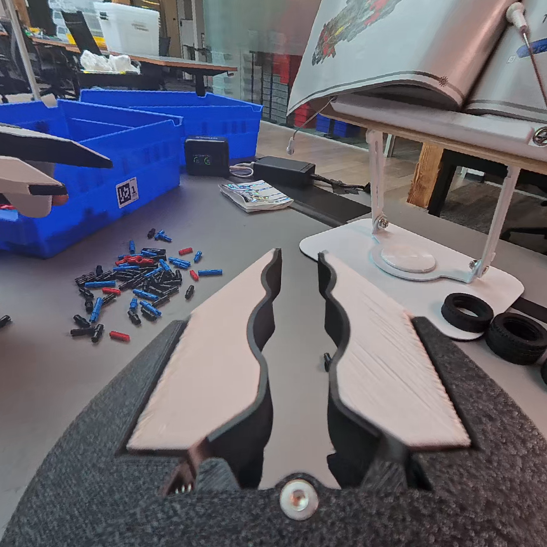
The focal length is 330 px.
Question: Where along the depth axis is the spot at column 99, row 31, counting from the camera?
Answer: It's roughly 459.6 cm from the lens.

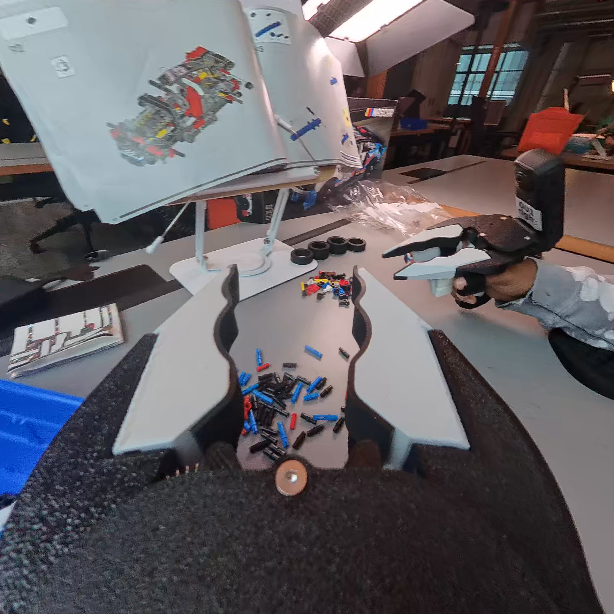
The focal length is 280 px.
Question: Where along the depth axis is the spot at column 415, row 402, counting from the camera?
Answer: It's roughly 7.1 cm from the lens.

